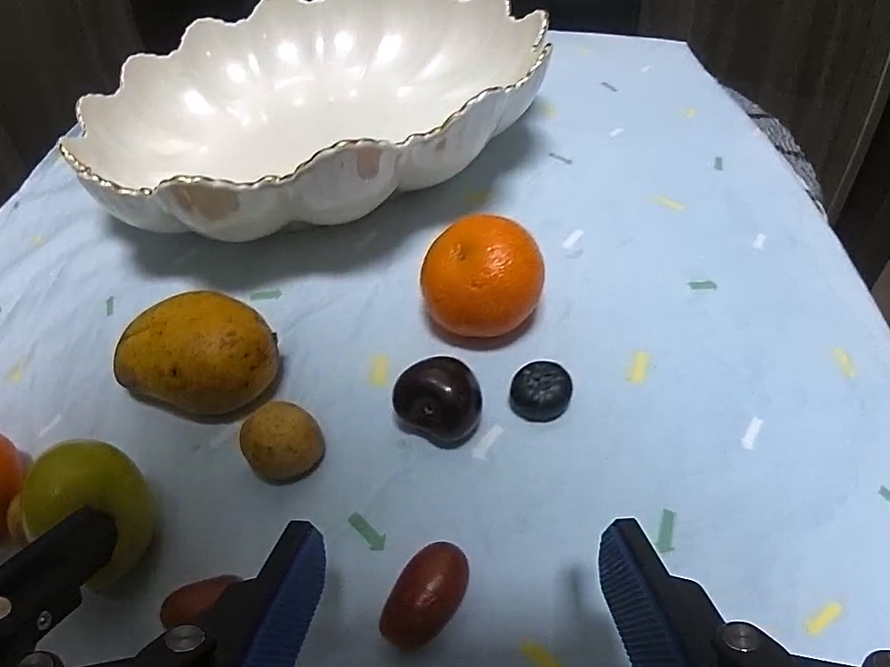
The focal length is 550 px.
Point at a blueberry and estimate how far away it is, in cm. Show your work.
Position in the image: (539, 396)
Opposite edges: (510, 391), (572, 391)
Size in the image = 572 - 510 = 62 px
Physical size ≈ 2.1 cm
Distance = focal length × physical size / size in the image = 550 × 2.1 / 62 = 18.6 cm
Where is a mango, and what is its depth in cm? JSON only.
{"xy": [198, 353], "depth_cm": 17.3}
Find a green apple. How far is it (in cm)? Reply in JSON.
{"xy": [80, 472], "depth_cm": 13.4}
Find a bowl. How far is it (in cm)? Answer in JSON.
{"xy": [297, 112], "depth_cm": 32.3}
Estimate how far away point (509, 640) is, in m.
0.144
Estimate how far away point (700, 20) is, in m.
0.443
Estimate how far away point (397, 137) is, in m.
0.293
